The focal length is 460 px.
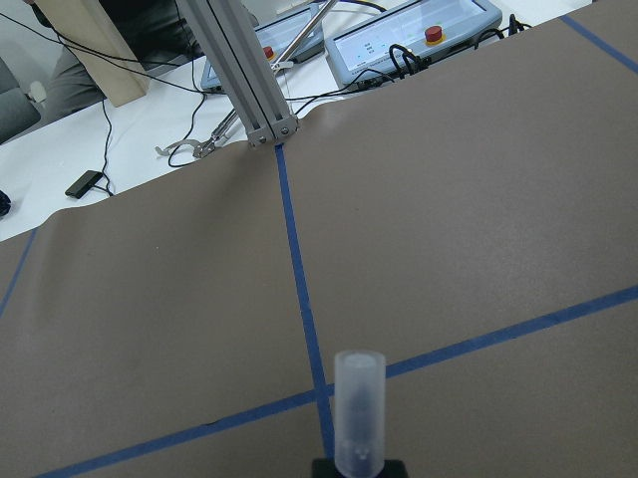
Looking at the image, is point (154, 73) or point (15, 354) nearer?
point (15, 354)

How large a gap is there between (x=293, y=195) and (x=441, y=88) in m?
0.232

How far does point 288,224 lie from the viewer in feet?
1.662

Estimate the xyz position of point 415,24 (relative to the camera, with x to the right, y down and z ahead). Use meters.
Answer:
(0.182, -0.404, 0.870)

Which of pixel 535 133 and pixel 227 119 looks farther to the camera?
pixel 227 119

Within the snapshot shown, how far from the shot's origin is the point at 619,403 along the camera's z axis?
28.9 cm

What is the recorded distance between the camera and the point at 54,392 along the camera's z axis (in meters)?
0.462

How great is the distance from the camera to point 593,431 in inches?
11.17

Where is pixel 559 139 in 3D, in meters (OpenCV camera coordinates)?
(0.236, -0.096, 0.452)

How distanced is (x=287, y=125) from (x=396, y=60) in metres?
0.229

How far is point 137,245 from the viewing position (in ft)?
1.895

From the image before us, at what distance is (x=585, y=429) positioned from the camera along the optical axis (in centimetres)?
28.6

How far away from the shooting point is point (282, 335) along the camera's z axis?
0.412 metres

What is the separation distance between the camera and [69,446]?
16.20 inches

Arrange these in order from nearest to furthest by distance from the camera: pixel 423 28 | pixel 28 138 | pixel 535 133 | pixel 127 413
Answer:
pixel 127 413 → pixel 535 133 → pixel 423 28 → pixel 28 138

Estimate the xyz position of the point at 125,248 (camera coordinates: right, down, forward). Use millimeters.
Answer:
(-246, 14, 583)

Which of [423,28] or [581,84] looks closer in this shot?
[581,84]

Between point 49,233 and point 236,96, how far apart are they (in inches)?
13.68

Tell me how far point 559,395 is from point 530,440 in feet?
0.119

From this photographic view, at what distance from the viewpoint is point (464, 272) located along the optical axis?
1.281 feet

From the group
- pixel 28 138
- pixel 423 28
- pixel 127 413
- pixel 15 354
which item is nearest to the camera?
pixel 127 413

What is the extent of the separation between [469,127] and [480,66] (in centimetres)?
12.4

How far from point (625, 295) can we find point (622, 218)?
75 mm
